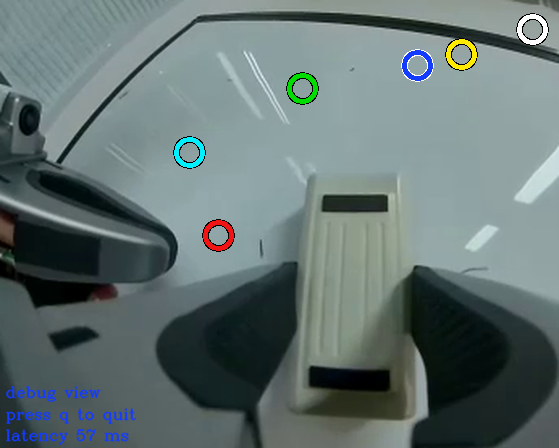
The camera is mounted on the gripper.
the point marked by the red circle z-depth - 18cm
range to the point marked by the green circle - 20cm
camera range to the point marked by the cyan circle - 23cm
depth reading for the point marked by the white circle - 35cm
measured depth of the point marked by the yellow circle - 15cm
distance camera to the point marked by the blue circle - 16cm
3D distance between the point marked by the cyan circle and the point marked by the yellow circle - 28cm
